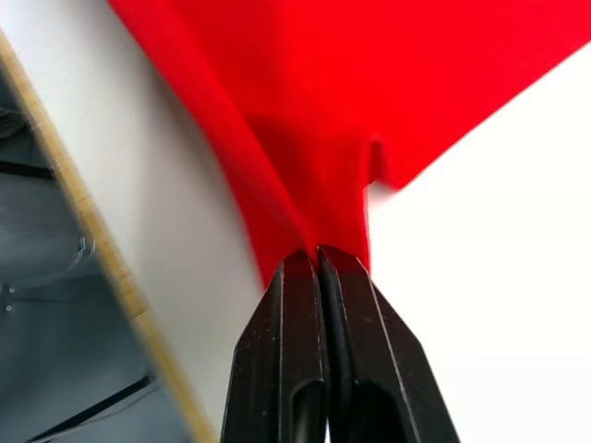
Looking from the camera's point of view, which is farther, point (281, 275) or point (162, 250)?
point (162, 250)

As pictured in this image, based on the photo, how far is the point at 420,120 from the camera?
13.8cm

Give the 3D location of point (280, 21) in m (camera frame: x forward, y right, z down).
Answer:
(0.140, -0.006, -0.077)

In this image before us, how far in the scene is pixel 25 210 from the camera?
0.982 ft

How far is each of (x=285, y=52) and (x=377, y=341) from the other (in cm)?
11.5

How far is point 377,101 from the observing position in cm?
13.7

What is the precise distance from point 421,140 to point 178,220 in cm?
9.7

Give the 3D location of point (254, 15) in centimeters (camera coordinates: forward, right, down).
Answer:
(14.1, -1.6, -8.0)

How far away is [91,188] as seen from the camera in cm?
14.4

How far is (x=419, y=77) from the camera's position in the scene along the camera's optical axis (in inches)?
5.61

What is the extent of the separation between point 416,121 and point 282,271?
92mm

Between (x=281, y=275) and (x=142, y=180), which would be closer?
(x=281, y=275)

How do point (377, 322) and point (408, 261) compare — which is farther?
point (408, 261)

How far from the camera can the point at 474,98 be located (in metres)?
0.141

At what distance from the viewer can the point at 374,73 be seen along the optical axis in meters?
0.141

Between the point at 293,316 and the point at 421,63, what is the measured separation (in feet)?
0.404

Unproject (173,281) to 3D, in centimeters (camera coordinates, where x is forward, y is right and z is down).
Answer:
(13.5, -4.6, 2.3)

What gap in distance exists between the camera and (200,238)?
0.449 ft

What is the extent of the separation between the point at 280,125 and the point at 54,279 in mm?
312

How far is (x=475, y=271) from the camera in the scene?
132 millimetres
